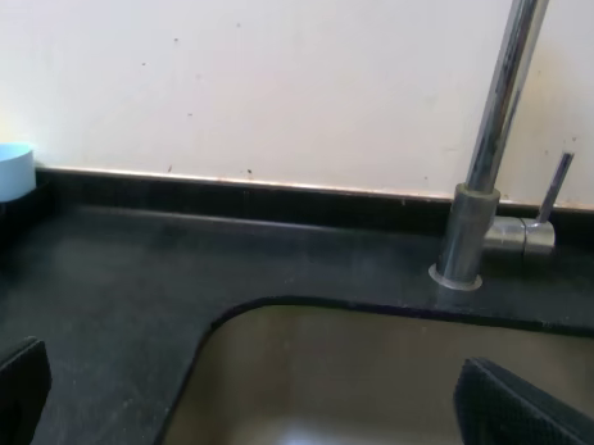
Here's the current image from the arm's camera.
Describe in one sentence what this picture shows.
A sink with a silver faucet is set in a dark countertop against a pale, speckled wall, with part of a light blue object at the left edge and dark gripper fingers in the lower corners.
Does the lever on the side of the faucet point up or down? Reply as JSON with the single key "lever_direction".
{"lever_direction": "up"}
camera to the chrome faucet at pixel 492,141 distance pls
36.8 cm
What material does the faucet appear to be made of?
The faucet appears to be made of shiny metal.
